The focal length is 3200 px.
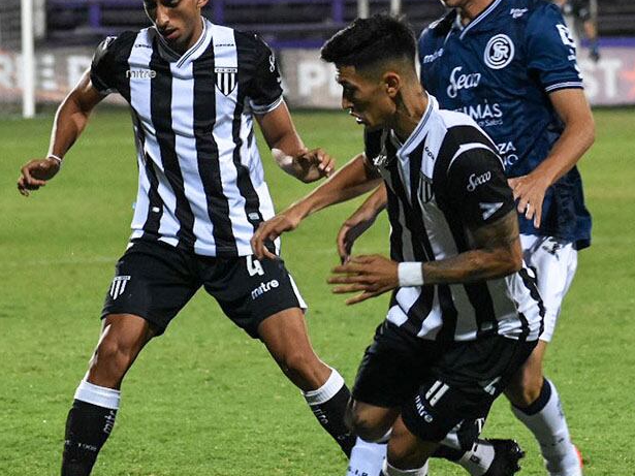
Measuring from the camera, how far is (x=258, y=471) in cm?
1230

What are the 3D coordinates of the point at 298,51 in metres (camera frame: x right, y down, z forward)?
(-0.31, -3.14, 53.75)

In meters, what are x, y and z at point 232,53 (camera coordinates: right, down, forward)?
(-0.30, -0.65, 11.19)

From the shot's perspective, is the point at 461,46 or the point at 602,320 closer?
the point at 461,46

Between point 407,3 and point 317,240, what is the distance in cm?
3844

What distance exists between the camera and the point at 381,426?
9.75m

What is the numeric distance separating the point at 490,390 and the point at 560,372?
6619mm

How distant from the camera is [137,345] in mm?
10680

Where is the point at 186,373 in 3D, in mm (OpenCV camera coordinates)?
(-662, 683, 16173)

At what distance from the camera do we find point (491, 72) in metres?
10.5

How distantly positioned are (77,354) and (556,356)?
2.54 m

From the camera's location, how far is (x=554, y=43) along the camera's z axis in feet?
34.0

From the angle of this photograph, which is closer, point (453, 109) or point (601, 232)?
point (453, 109)

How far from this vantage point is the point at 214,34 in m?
11.2

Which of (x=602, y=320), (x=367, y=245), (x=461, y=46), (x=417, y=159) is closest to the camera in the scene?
(x=417, y=159)

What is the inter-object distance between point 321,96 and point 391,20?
44.2 metres

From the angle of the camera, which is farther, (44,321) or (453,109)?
(44,321)

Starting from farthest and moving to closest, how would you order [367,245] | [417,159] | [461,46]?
[367,245] → [461,46] → [417,159]

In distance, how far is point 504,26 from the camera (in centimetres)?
1052

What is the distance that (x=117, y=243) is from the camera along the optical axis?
25.5m

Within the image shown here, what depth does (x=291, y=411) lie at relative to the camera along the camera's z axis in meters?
14.4

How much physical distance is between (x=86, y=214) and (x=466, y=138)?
20.0m

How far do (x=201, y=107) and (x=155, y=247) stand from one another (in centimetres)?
51
